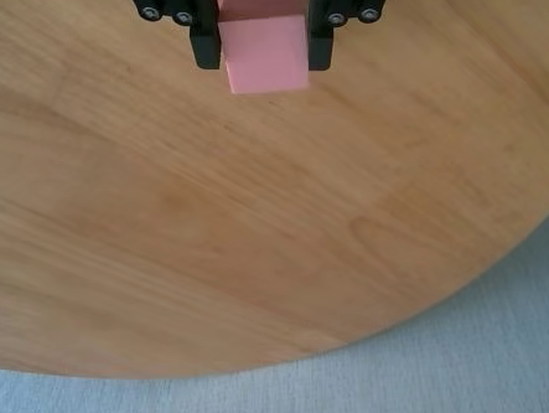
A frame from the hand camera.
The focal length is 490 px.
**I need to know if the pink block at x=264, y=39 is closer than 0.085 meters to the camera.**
no

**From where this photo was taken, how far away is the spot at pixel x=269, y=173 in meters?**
0.256 meters.

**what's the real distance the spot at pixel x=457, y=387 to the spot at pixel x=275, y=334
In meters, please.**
About 0.139 meters, straight-line.

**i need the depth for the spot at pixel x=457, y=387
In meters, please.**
It's 0.354 meters away.

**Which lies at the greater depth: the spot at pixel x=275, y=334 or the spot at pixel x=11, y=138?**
I think the spot at pixel x=275, y=334.

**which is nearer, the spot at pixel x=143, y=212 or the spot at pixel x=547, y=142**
The spot at pixel x=547, y=142 sits closer.

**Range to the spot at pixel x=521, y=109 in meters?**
Roughly 0.223 meters from the viewpoint.

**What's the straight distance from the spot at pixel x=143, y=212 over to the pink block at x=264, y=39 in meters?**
~0.148 meters

